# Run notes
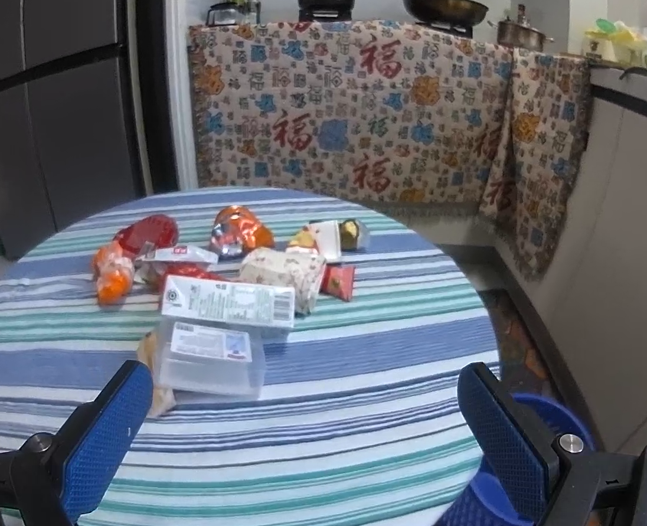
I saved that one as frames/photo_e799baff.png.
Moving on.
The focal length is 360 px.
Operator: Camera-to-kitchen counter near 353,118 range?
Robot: 990 mm
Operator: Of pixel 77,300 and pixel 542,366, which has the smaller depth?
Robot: Pixel 77,300
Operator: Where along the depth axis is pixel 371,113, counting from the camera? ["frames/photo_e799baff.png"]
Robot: 980 mm
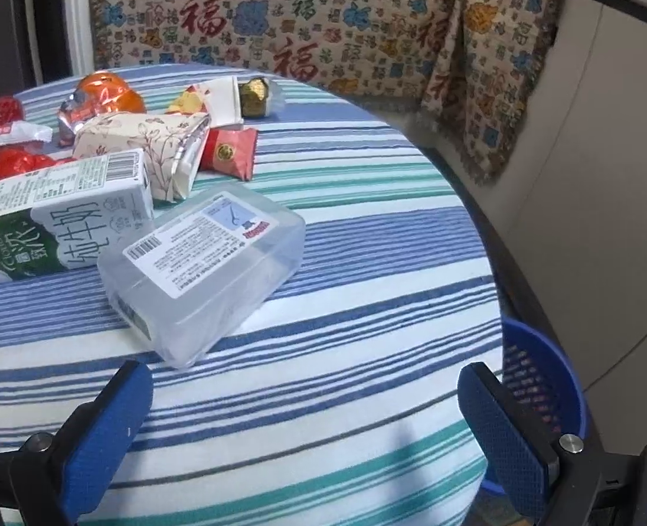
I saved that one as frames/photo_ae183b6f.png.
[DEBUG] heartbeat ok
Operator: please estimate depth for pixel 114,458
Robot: 77 mm
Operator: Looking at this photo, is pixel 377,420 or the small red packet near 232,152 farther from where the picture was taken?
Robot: The small red packet near 232,152
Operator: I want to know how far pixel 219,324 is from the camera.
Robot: 146 mm
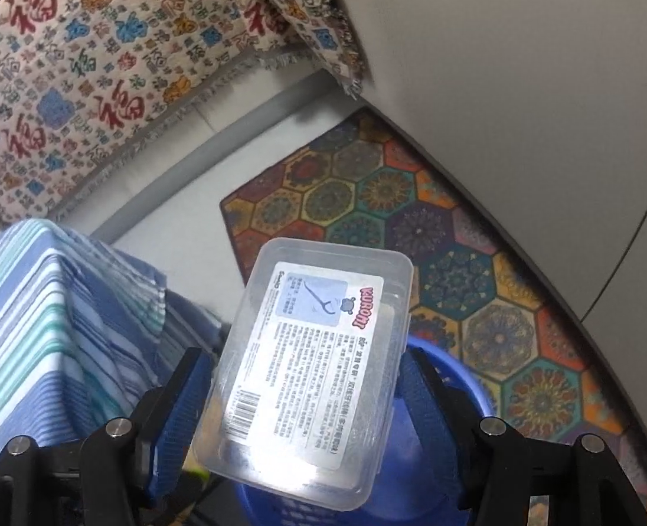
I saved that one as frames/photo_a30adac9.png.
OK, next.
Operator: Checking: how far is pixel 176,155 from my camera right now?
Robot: 931 mm
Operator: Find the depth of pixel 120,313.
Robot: 355 mm
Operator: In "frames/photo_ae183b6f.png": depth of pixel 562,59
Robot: 544 mm
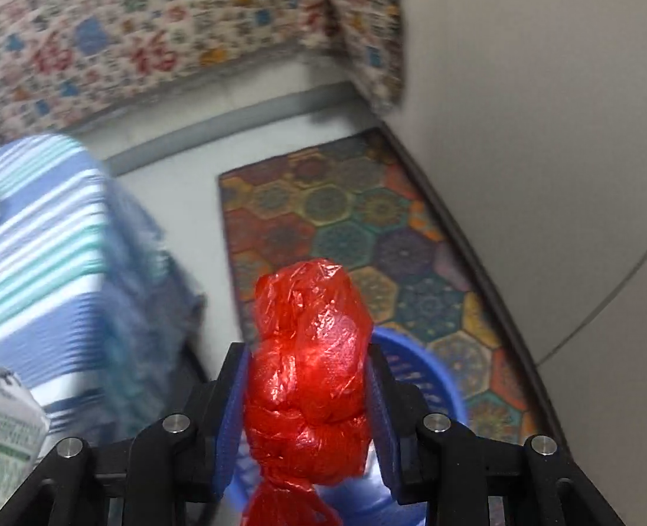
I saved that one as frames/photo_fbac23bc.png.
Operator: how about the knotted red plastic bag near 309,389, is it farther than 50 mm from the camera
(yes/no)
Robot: Yes
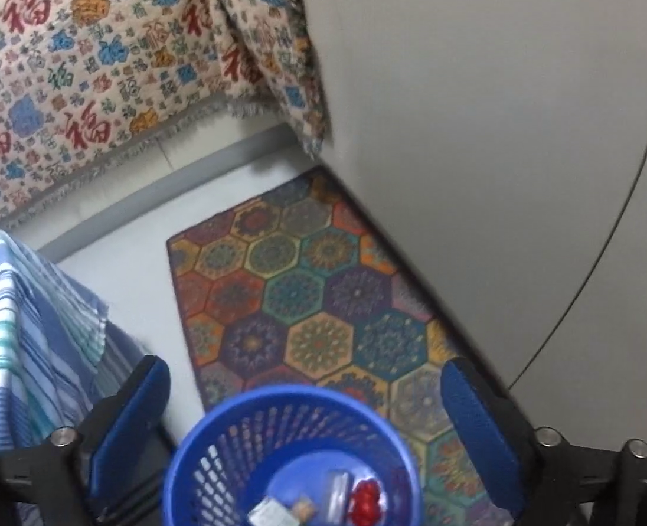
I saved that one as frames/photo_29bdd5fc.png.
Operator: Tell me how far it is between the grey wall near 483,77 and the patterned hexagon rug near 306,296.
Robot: 552 mm
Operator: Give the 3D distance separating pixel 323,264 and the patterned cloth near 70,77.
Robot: 738 mm
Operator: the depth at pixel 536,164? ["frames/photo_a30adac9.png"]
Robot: 328 mm
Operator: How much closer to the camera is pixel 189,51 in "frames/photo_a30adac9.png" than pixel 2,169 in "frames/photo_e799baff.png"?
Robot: 281 mm
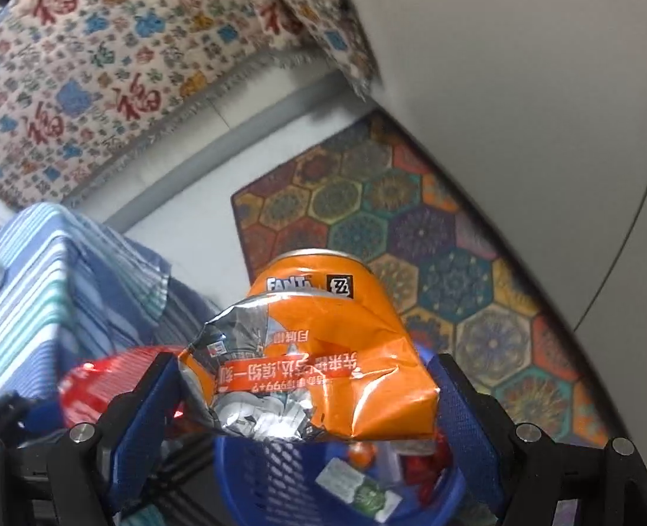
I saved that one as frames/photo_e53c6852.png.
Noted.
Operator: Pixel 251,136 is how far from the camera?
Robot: 1016 mm
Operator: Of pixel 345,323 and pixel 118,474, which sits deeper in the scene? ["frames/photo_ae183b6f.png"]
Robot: Pixel 345,323
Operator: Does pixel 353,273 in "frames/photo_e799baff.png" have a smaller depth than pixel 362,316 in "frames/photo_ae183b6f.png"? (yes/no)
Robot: No
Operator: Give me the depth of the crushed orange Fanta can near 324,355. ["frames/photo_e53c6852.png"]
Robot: 103 mm
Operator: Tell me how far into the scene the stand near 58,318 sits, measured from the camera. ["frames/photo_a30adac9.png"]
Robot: 229 mm
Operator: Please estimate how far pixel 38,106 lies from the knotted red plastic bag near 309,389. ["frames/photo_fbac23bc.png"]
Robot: 1035 mm
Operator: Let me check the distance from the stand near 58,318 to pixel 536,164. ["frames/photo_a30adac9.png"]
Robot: 471 mm
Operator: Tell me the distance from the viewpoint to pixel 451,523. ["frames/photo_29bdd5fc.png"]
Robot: 416 mm
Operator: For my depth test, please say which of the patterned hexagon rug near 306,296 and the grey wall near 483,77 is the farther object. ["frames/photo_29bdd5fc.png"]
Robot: The patterned hexagon rug
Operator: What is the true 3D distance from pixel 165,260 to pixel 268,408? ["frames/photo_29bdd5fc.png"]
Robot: 622 mm
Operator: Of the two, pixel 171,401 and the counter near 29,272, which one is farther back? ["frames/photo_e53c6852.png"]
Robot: The counter near 29,272
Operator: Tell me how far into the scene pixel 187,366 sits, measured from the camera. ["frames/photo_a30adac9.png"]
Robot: 105 mm
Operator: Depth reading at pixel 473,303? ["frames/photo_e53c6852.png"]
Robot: 570 mm
